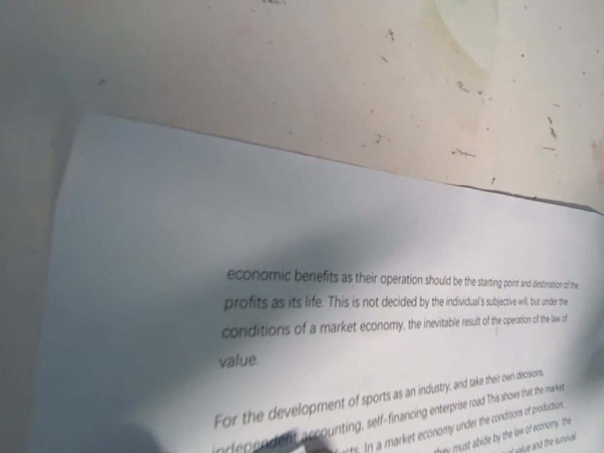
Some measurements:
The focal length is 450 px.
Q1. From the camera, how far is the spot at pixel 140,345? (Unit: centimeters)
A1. The camera is 10.5 cm from the spot at pixel 140,345.

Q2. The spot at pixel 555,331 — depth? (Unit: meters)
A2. Depth: 0.168 m.

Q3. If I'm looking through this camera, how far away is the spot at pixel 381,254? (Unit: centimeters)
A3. 13.2 cm, roughly.

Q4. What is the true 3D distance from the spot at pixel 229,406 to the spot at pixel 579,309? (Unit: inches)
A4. 5.9 in

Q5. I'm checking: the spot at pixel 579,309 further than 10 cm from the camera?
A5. Yes

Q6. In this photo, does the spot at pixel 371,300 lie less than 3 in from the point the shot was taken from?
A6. No

